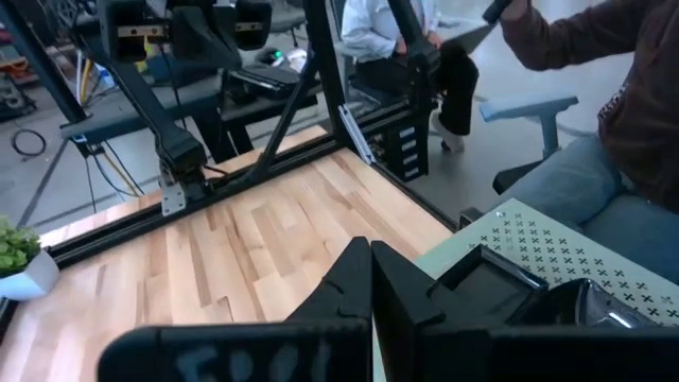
How far are the plates at (499,287) and the surface at (219,318) from each other? Answer: It's about 40.9 cm.
depth check: the plates at (499,287) vs the surface at (359,201), which is farther Answer: The surface at (359,201) is the more distant one.
camera to the surface at (20,122) distance pls Answer: It's 406.7 cm away.
how far apart the surface at (45,118) and the surface at (146,306) Answer: Best guess: 501.7 cm.
Could you estimate how far the surface at (45,118) is from the camera? Answer: The depth is 415.8 cm.
Depth reading at the surface at (219,318)? Answer: Close to 51.4 cm.
The surface at (146,306) is how far from the camera? Answer: 56.2 cm from the camera.
